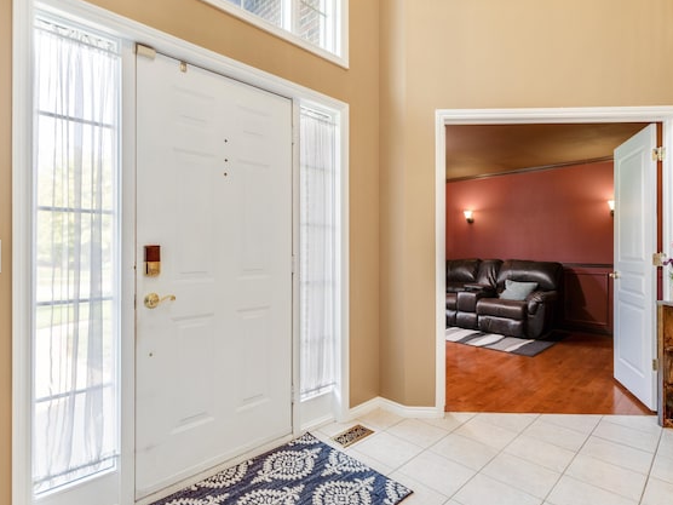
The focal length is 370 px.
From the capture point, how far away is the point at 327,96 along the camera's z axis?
8.29ft

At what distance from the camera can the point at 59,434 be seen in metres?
1.56

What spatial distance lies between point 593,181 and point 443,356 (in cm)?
455

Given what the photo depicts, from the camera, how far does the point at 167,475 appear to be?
6.07 feet

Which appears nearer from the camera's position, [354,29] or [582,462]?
[582,462]

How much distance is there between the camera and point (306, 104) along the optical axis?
249cm

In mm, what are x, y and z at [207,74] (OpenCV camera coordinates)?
(-694, -956, 1980)

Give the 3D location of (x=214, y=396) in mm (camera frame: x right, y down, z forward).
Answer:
(-664, 783, 2023)

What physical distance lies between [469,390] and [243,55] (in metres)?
3.12

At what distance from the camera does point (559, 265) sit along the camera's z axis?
5630 millimetres

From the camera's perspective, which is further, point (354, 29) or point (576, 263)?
point (576, 263)

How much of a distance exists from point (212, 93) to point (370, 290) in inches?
68.1

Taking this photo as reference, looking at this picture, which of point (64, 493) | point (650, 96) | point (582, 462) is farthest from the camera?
point (650, 96)

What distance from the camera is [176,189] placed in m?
1.86

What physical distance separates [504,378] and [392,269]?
177 centimetres

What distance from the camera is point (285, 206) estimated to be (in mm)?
2356

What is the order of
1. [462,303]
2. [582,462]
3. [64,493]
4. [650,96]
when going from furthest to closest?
1. [462,303]
2. [650,96]
3. [582,462]
4. [64,493]

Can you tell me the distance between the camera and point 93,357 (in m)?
1.64

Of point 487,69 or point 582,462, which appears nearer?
point 582,462

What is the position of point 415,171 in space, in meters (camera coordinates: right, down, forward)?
(0.58, -0.60, 2.76)

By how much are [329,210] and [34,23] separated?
179 cm

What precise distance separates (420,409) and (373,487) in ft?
3.06

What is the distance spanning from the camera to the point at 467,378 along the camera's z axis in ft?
11.8
